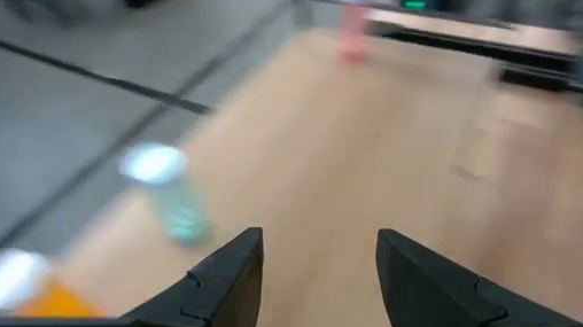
Operator: If one arm comes in from the left edge of the photo and another from the right, which arm is farther from the white cap at (154,165), left or right?
Robot: Right.
Operator: Is the white cap at (154,165) inside a full-height crop that spans from the image's left edge to the gripper?
Robot: Yes.
